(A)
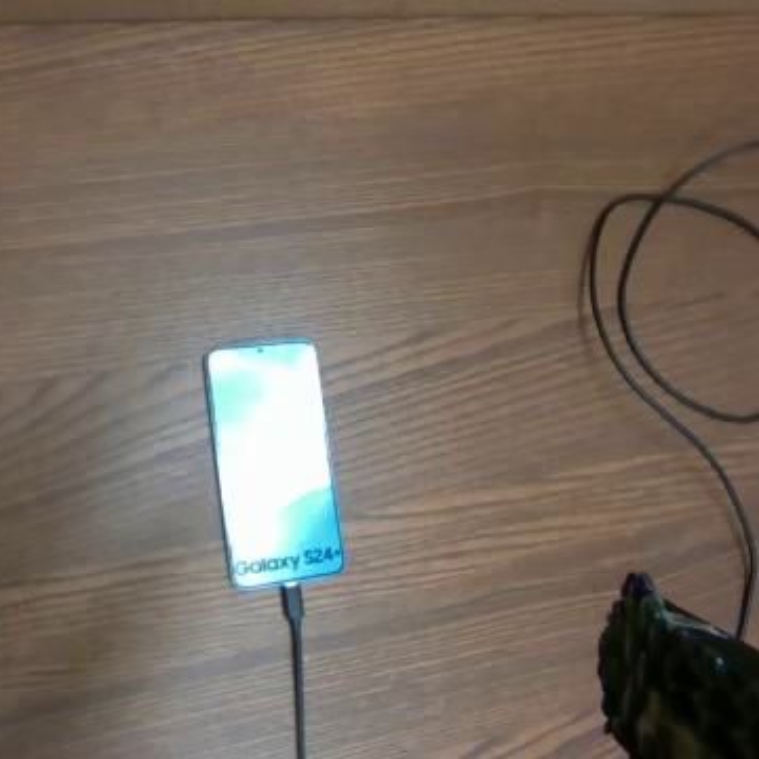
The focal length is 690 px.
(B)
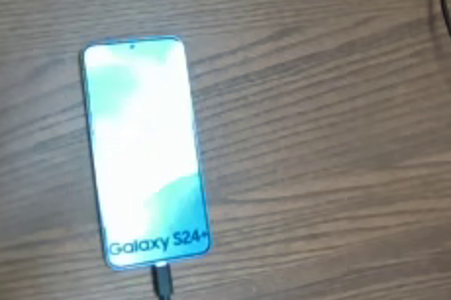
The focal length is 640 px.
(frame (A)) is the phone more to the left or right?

left

